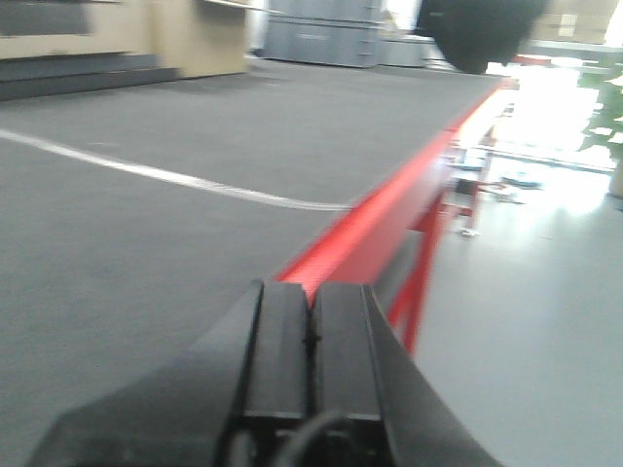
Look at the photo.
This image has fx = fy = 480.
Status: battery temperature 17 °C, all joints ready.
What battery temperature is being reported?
The reported battery temperature is 17 °C.
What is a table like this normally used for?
Putting things on or working at.
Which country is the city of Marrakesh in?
Morocco.
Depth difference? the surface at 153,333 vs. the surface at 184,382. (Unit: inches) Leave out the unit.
9.6
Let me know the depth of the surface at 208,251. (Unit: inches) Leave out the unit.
17.9
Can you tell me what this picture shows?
A dark gripper is in front of a large dark grey table with a red edge and a white line across its top, with a pale grey floor to the right.
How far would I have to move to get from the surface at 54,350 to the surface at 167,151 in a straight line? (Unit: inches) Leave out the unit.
20.3
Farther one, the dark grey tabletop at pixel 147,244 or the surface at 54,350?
dark grey tabletop at pixel 147,244
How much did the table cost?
The photo can't tell me that.
